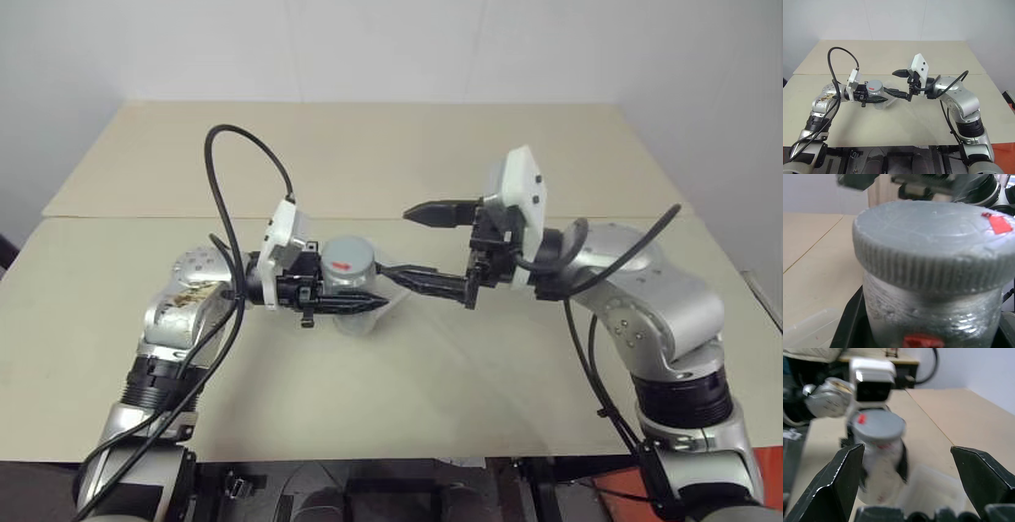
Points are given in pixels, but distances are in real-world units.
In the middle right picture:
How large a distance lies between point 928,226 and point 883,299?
0.118 feet

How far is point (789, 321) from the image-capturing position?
0.218 m

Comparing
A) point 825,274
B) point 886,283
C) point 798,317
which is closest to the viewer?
point 886,283

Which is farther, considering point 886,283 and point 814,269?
point 814,269

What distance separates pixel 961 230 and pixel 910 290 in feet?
0.103

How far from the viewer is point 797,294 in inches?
10.42

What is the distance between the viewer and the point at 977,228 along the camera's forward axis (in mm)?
61

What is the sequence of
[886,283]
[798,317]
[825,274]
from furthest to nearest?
[825,274]
[798,317]
[886,283]

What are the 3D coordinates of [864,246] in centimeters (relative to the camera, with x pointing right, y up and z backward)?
(-1.3, 0.5, -5.7)

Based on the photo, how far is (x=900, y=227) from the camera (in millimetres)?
62

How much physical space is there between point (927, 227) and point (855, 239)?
3.0 centimetres

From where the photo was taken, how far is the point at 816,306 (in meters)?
0.243

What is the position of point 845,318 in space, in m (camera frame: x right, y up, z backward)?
(-0.023, -0.025, -0.064)

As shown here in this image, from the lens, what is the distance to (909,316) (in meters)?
0.061

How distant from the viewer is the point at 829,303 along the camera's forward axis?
0.818 ft

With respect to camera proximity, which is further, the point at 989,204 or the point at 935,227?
the point at 989,204

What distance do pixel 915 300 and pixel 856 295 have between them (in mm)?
33

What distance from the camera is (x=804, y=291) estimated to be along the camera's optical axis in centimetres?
27.2

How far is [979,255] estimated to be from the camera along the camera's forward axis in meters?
0.049

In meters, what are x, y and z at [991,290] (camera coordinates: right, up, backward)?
(0.036, -0.012, -0.057)

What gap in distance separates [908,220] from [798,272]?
331 millimetres
